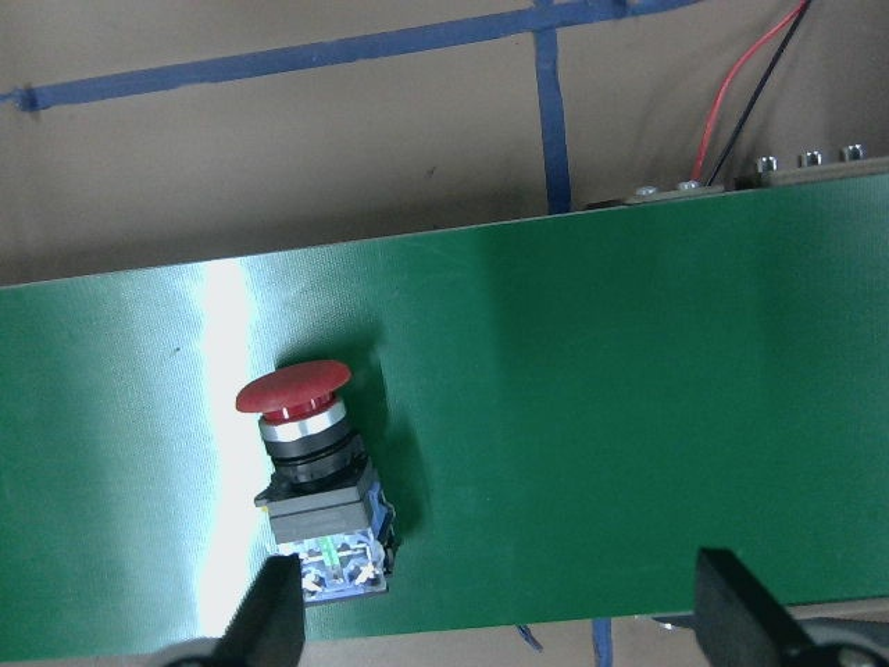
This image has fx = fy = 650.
> How far off is the red-capped button from whoever took this picture?
About 21.3 centimetres.
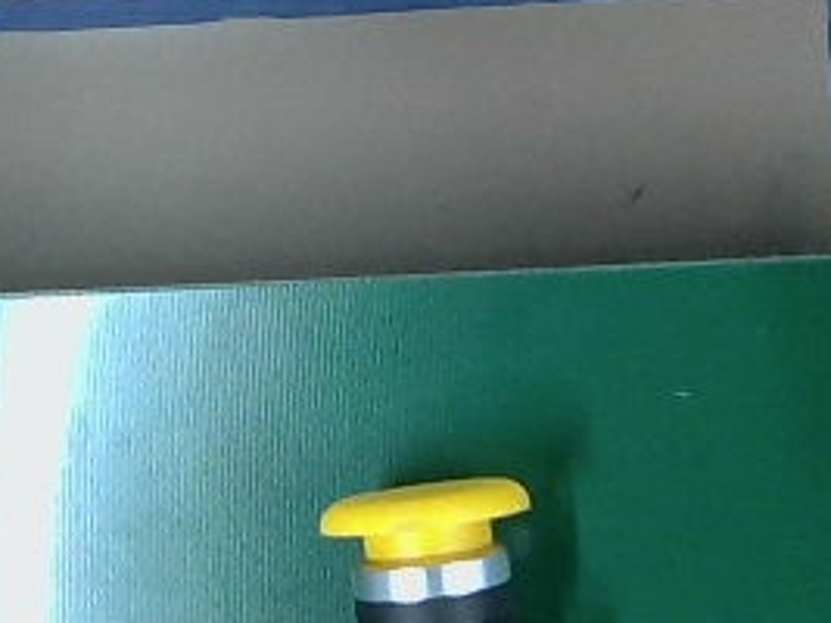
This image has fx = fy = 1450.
> How far off is the yellow-capped button at pixel (440, 518) from whoever took this picture?
About 26.7 centimetres.
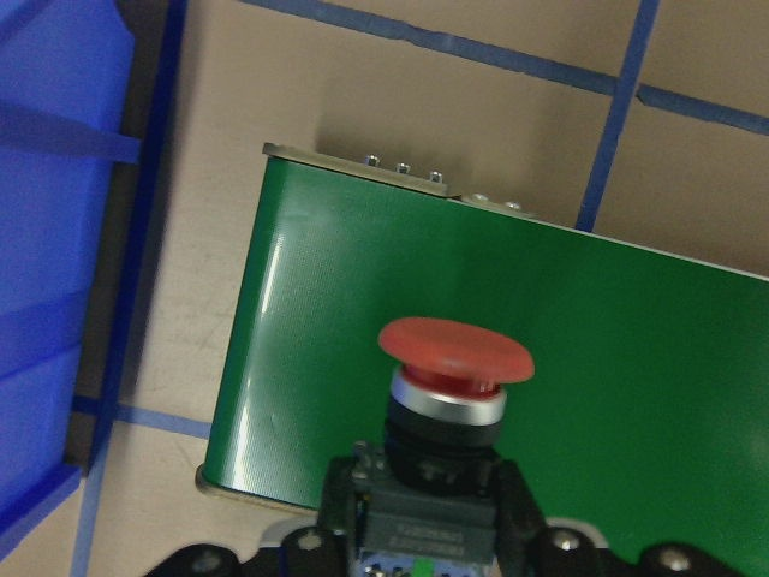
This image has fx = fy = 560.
> How far off is the red-capped button from whoever took this picture?
About 15.3 centimetres.
